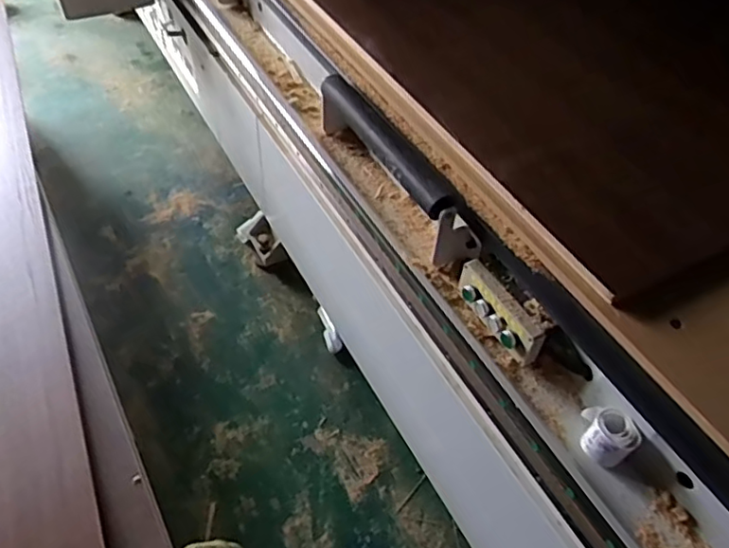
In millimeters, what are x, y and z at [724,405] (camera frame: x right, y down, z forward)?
(468, 170, 797)

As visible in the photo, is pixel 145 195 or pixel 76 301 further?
pixel 145 195

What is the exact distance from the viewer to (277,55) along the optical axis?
1.579 metres

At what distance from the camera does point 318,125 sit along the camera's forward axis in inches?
53.25

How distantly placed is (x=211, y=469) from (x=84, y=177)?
1.494 metres

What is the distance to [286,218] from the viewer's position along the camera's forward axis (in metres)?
1.860

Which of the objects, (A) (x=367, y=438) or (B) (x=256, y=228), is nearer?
(A) (x=367, y=438)

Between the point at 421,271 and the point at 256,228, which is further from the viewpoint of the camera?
the point at 256,228

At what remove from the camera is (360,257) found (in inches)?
53.00

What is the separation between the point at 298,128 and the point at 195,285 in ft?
2.653

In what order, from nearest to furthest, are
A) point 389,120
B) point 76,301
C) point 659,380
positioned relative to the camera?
1. point 659,380
2. point 389,120
3. point 76,301

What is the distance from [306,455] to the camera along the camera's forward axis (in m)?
1.683

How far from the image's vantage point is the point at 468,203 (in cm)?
101.3

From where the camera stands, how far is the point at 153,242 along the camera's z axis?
2.217m

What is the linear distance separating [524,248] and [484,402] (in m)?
0.276

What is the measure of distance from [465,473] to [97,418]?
0.753 metres

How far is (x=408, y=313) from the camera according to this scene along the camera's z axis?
1.214 m

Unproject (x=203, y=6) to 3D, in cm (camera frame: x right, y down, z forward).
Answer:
(-48.4, -80.2, 184.0)

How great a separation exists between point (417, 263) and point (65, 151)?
83.97 inches

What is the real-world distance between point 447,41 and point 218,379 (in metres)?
1.151

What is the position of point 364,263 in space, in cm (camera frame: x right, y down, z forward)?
(0.1, -2.4, 133.0)

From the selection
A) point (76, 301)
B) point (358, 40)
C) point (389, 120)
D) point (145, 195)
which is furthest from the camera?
point (145, 195)

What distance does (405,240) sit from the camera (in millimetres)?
1130
